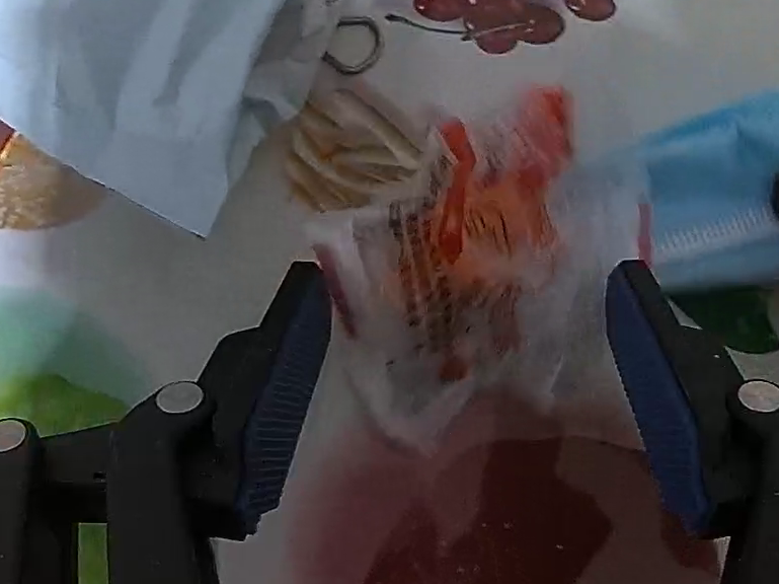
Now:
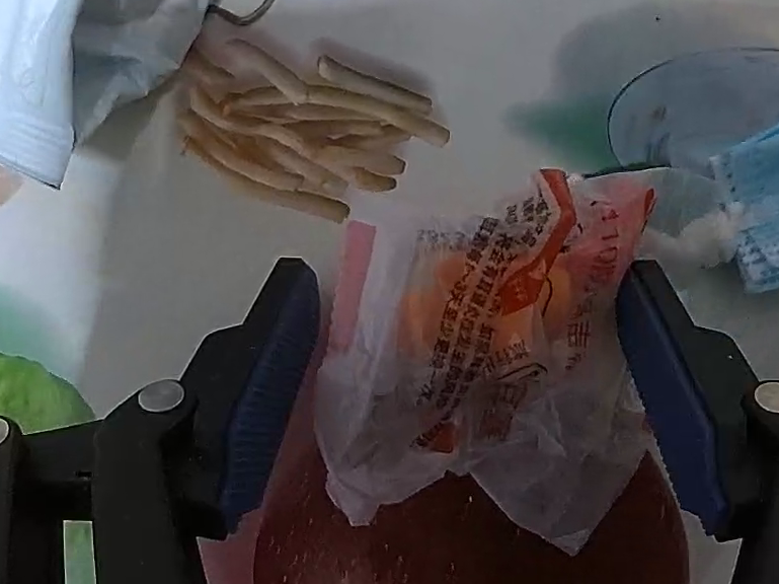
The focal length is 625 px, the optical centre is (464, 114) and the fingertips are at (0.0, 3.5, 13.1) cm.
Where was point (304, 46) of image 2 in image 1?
[413, 109]
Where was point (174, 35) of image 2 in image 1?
[298, 81]
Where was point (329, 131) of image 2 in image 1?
[435, 198]
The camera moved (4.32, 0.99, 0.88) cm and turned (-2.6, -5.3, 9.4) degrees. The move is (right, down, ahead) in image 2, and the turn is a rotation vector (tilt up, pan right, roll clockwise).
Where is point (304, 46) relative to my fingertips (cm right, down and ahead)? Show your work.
Same point in image 1: (413, 109)
Lens distortion: small
With the camera's turn undone = (413, 109) rotated by (2.6, 5.3, -9.4) degrees = (468, 84)
Parallax in x = 468 - 304 = 164 px
Pixels from centre = 468 - 464 = 4 px
Depth = (focal length × move right - pixels from centre × move ahead) / parallax = (625 × 4.32 - 4 × 0.88) / 164 = (2700 - 3.52) / 164 = 2696.48 / 164 = 16.4 cm
Right of the camera ≈ -4.4 cm
Down from the camera ≈ -1.8 cm
Offset = (right, down, depth) - fingertips = (-4.4, -1.8, 16.4) - (0.0, 3.5, 13.1) = (-4.4, -5.3, 3.3) cm
Between the fingers? no
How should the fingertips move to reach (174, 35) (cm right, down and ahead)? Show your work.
Same point in image 1: (298, 81)
Lens distortion: too large to triangulate
Depth by eye ≈ 13.8 cm
Right of the camera ≈ -7.0 cm
Down from the camera ≈ -1.9 cm
Offset = (right, down, depth) - fingertips = (-7.0, -1.9, 13.8) - (0.0, 3.5, 13.1) = (-7.0, -5.4, 0.7) cm
Between the fingers? no
